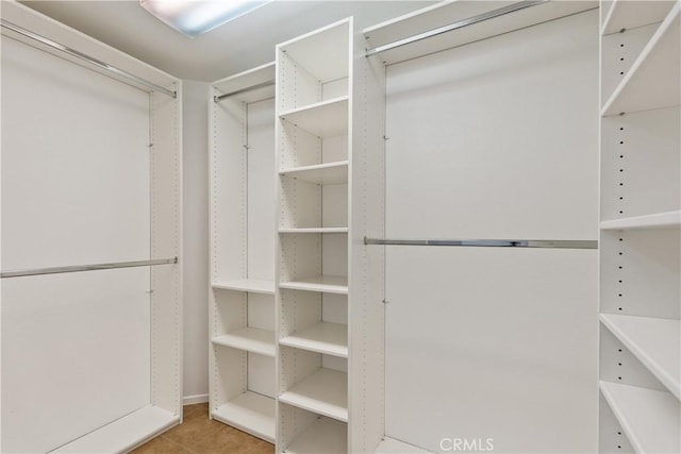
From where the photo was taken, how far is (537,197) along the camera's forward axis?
147cm

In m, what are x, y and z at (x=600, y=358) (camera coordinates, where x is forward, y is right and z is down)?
(0.97, 0.87, 0.44)

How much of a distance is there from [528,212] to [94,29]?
2.72m

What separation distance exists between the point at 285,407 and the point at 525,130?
204 centimetres

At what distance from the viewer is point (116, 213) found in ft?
6.64

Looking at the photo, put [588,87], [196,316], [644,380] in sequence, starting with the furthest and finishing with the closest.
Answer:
[196,316]
[588,87]
[644,380]

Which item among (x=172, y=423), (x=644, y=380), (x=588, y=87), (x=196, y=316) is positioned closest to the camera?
(x=644, y=380)

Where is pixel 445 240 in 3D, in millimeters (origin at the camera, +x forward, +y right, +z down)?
(1475, 533, 70)

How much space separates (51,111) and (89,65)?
0.39 metres

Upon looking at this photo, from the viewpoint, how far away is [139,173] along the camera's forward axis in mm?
2160

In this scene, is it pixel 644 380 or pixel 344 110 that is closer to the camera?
pixel 644 380

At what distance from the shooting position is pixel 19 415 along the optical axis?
5.19 feet

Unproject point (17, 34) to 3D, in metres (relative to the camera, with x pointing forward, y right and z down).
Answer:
(1.55, -1.72, -1.03)

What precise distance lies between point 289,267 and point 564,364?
150 cm

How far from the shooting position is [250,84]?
211 cm

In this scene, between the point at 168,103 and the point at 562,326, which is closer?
the point at 562,326

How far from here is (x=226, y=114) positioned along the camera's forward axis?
88.4 inches

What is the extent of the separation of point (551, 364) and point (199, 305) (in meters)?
2.41

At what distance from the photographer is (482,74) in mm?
1593

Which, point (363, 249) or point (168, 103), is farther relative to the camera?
point (168, 103)

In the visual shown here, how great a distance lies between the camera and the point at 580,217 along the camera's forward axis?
4.56ft

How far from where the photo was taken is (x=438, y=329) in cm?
169

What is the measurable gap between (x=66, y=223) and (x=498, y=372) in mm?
2657
